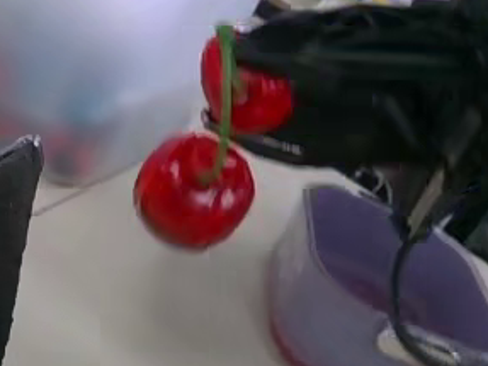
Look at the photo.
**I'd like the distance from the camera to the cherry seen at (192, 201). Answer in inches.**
5.7

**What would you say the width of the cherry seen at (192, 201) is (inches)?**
1.0

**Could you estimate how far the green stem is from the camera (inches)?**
6.7

